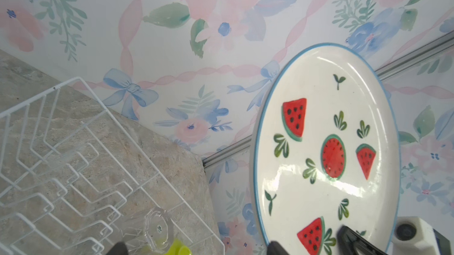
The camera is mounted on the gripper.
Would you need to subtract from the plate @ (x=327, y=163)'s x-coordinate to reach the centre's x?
Yes

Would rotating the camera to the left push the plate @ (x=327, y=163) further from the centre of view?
Yes

